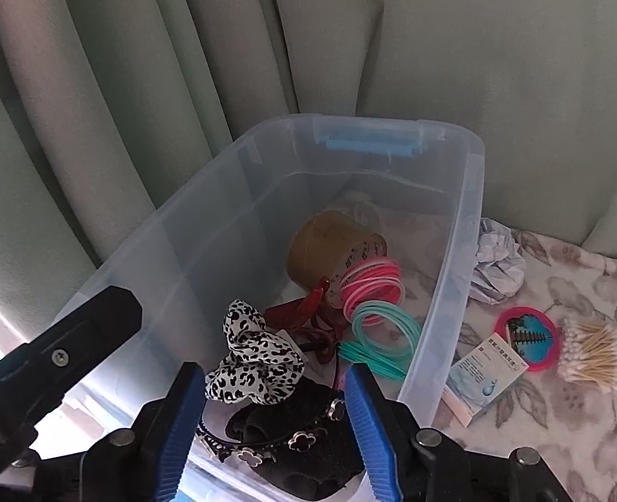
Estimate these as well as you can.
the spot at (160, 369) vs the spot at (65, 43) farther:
spot at (160, 369)
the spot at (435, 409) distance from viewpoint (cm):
10.7
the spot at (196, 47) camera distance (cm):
27.3
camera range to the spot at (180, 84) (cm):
25.2
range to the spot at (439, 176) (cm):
28.1
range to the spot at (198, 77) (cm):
28.7
